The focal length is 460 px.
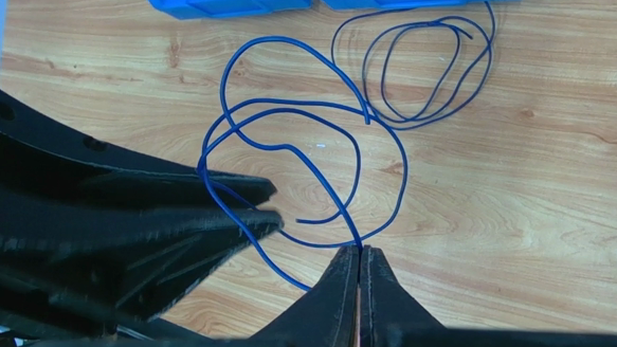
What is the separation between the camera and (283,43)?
17.49 inches

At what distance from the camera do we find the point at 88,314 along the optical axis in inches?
7.72

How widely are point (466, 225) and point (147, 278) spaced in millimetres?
240

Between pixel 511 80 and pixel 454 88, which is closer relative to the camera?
pixel 511 80

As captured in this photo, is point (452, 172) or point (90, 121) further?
point (90, 121)

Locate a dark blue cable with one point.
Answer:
(402, 168)

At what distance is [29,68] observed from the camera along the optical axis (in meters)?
0.647

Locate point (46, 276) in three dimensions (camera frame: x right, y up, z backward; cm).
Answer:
(-9.3, -3.7, -17.0)

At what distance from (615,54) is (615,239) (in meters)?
0.130

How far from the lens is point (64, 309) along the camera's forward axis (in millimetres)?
192

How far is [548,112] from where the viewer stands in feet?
1.051

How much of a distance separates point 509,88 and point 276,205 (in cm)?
23.0

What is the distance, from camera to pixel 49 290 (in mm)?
176

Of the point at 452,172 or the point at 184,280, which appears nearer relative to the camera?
the point at 184,280

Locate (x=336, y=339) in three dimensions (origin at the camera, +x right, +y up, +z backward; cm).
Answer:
(0.5, -2.7, -7.3)

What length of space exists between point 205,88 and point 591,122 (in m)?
0.360

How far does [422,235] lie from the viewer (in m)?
0.363

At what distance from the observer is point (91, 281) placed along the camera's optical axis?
18.8 centimetres
